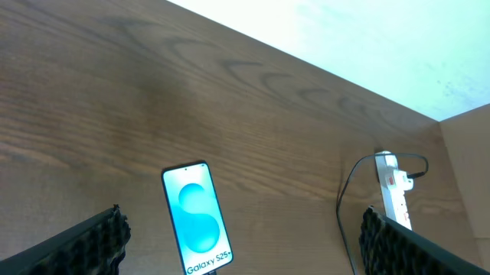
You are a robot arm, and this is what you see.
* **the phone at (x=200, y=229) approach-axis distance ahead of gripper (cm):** 19.8
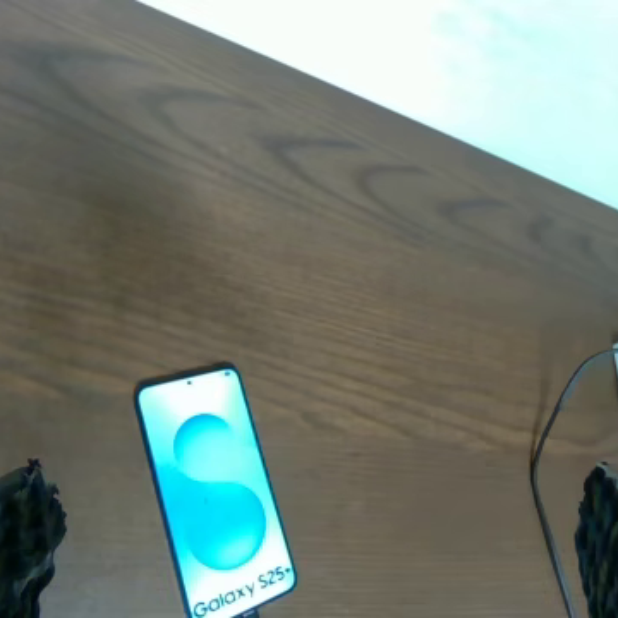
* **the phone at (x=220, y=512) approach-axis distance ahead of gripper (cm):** 19.9
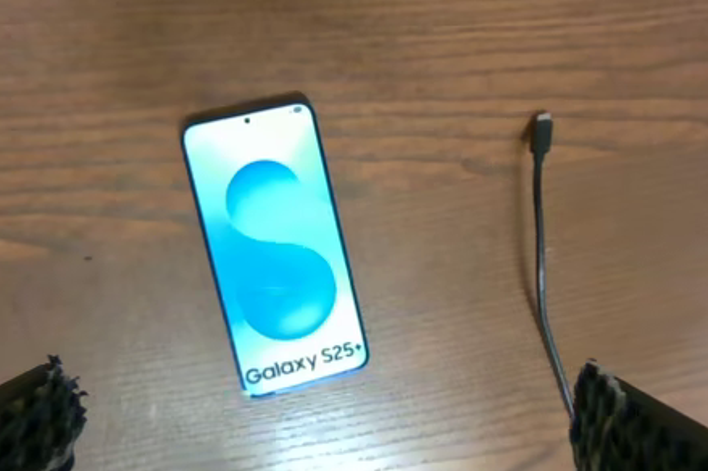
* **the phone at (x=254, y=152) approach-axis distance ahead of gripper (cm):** 20.5
